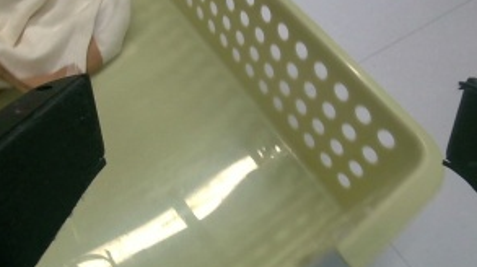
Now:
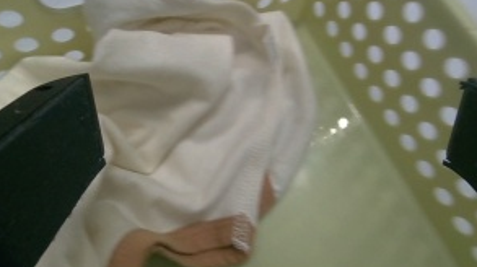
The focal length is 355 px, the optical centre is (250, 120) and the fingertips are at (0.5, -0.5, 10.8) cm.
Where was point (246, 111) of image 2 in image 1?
[79, 6]
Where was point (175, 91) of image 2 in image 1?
out of view
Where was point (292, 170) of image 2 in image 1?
[115, 38]
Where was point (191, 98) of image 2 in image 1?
out of view
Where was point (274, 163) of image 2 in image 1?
[98, 33]
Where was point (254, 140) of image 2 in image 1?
[81, 17]
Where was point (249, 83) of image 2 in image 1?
out of view
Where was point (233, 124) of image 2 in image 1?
[68, 13]
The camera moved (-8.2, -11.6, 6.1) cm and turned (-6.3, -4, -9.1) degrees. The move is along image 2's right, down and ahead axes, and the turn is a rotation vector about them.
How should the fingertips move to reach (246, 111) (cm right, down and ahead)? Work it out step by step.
Same point in image 1: (79, 6)
Lens distortion: small
With the camera's turn undone = (79, 6) rotated by (6.3, 4, 9.1) degrees = (125, -59)
Disparity in y = -59 − 111 = -170 px
Pixels from centre = -59 − 120 = -179 px
Depth = (focal length × move down − pixels from centre × move ahead) ÷ disparity = (355 × (-11.6) − (-179) × 6.1) ÷ (-170) = (-4118 − (-1091.9)) ÷ (-170) = -3026.1 ÷ (-170) = 17.8 cm
Right of the camera = (x − centre x) × depth ÷ focal length = (246 − 250) × 17.8 ÷ 355 = -0.2 cm
Down from the camera = (y − centre y) × depth ÷ focal length = (111 − 120) × 17.8 ÷ 355 = -0.5 cm
From the fingertips = (right, down, depth) − fingertips = (-0.2, -0.5, 17.8) − (0.5, -0.5, 10.8) = (-0.7, 0.0, 7.0) cm
If I closed now, would that point be between the fingertips? no
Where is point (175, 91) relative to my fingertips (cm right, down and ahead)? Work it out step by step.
Same point in image 1: out of view, so can't triangulate
Depth by eye ≈ 15.3 cm
Right of the camera = (x − centre x) × depth ÷ focal length = (175 − 250) × 15.3 ÷ 355 = -3.2 cm
Down from the camera = (y − centre y) × depth ÷ focal length = (91 − 120) × 15.3 ÷ 355 = -1.2 cm
From the fingertips = (right, down, depth) − fingertips = (-3.2, -1.2, 15.3) − (0.5, -0.5, 10.8) = (-3.7, -0.7, 4.5) cm
If I closed now, would that point be between the fingertips? no
